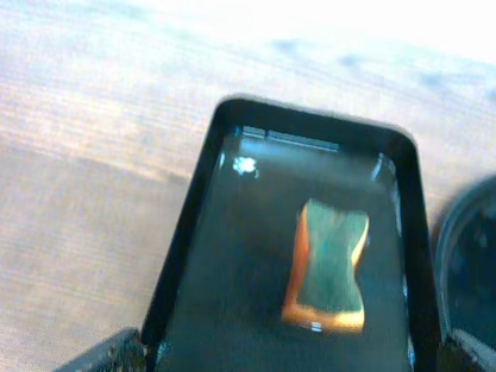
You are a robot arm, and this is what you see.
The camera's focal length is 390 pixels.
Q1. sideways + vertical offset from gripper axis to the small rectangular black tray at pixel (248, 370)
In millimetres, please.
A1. Go 28mm left and 130mm down.

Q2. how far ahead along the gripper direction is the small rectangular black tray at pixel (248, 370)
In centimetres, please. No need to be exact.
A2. Still 11cm.

